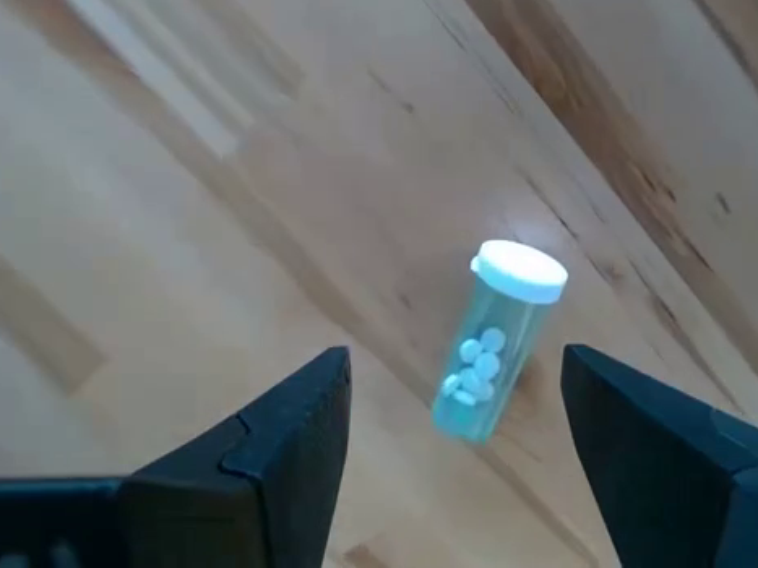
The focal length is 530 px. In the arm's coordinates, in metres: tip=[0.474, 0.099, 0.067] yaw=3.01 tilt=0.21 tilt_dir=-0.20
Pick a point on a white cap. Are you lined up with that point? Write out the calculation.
White cap: at (513, 266)
Where the gripper would land: (484, 285)
Error right in the picture ≈ 0.008 m
Error up in the picture ≈ 0.005 m
Picture right, in the arm's axes = (cos(yaw), sin(yaw)) = (cos(3.01), sin(3.01)) = (-0.991, 0.131)
Picture up, in the arm's axes = (-sin(yaw), cos(yaw)) = (-0.131, -0.991)
Move = error right * picture right + error up * picture up = 0.008 * (-0.991, 0.131) + 0.005 * (-0.131, -0.991) = (-0.009, -0.004) m
New position = tip + move = (0.474, 0.099) + (-0.009, -0.004) = (0.465, 0.095) m
Distance to move = sqrt((-0.009)^2 + (-0.004)^2) = 0.010 m
Lined up (within 0.02 m)? 0.010 < 0.02, so yes
